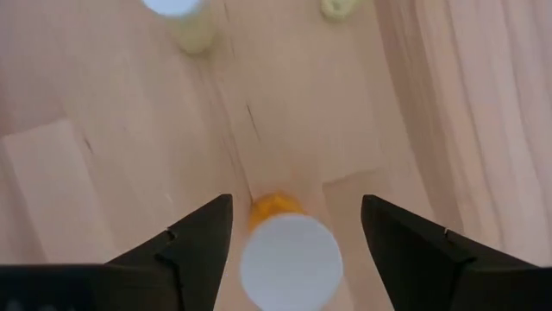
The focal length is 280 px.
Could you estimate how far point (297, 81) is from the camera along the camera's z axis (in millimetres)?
178

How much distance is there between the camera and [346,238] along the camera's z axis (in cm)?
18.7

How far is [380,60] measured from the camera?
0.597ft

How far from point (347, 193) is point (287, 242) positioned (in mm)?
84

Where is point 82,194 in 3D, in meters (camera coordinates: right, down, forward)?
(-0.118, 0.023, 0.169)

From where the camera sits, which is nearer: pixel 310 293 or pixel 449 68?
pixel 310 293

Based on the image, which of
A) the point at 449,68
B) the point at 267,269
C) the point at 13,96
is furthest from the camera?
the point at 449,68

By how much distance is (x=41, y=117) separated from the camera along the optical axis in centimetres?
16.4

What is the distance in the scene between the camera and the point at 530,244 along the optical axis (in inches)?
7.94

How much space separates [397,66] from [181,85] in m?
0.139

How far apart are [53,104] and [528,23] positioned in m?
0.311

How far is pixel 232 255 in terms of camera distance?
0.592 ft

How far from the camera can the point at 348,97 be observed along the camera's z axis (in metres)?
0.182

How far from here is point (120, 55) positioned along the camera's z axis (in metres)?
0.166

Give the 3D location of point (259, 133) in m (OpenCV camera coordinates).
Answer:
(-0.011, -0.015, 0.177)

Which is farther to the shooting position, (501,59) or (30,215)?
(501,59)

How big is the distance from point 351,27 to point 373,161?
88 mm
